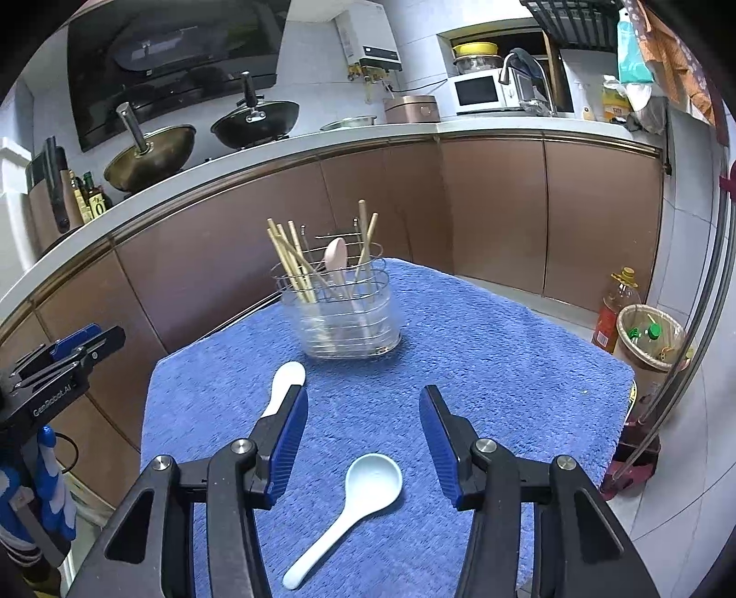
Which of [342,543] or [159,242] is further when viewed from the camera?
[159,242]

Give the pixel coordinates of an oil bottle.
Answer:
(610, 308)

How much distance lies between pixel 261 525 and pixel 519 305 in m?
0.438

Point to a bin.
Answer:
(651, 336)

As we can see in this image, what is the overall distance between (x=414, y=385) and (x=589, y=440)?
208mm

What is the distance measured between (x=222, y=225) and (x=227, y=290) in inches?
6.19

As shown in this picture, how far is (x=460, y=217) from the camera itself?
1113 millimetres

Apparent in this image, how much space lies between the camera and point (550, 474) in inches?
2.36

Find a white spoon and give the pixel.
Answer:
[283,384]

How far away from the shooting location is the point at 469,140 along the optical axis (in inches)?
34.41

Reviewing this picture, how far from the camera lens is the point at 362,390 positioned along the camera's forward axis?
0.328 meters

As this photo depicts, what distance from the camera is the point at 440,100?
125.8 cm

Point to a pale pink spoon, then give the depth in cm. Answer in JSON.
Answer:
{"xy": [336, 258], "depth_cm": 31.6}

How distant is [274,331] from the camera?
0.482 metres

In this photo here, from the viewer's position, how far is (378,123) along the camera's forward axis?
4.506 feet

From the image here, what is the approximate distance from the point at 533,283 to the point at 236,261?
1.070m

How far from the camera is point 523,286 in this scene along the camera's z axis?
1.053 meters

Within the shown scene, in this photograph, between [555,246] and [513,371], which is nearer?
[513,371]

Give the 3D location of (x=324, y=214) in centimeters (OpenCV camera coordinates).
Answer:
(-11.0, -29.4, 74.1)

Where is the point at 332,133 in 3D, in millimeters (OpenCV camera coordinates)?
(-88, -516, 657)

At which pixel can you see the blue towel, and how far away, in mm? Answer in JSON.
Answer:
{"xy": [483, 368], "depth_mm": 311}

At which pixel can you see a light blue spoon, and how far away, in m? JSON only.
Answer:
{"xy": [354, 502], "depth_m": 0.204}

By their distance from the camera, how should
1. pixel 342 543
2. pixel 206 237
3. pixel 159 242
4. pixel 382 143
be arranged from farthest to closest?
pixel 382 143
pixel 206 237
pixel 159 242
pixel 342 543
